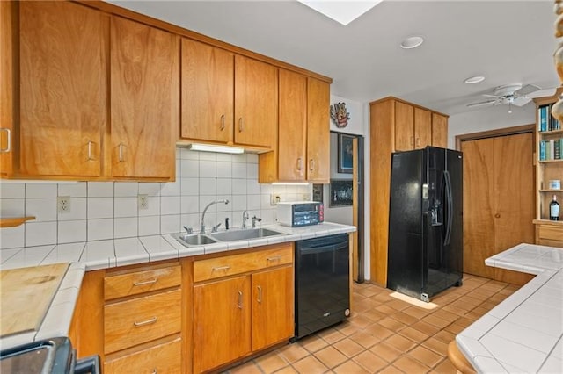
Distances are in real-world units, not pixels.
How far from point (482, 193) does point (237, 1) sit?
4.11 meters

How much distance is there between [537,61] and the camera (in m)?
2.37

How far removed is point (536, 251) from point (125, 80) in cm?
308

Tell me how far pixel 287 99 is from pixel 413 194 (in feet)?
6.16

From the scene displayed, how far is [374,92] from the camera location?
317 cm

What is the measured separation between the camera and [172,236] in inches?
81.4

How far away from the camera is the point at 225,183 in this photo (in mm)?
2471

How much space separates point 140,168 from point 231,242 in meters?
0.81

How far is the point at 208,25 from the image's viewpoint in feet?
6.12

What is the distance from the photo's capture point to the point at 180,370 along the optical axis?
167 centimetres

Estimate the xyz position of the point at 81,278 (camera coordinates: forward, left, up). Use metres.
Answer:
(1.21, 0.93, -0.43)

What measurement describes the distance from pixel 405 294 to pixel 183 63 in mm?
3407

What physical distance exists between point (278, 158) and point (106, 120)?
134 centimetres

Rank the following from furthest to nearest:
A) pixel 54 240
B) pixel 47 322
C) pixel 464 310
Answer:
pixel 464 310, pixel 54 240, pixel 47 322

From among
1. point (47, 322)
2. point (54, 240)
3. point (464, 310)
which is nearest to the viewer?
point (47, 322)

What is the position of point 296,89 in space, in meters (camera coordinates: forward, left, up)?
(2.53, -0.15, 0.95)

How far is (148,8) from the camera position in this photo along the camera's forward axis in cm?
169

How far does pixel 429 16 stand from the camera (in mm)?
1746

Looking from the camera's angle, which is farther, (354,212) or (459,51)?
(354,212)

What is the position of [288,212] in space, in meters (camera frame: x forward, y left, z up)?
(2.61, -0.07, -0.26)

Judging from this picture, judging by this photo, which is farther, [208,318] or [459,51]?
[459,51]

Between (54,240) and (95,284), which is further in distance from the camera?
(54,240)

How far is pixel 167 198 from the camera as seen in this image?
7.11 feet
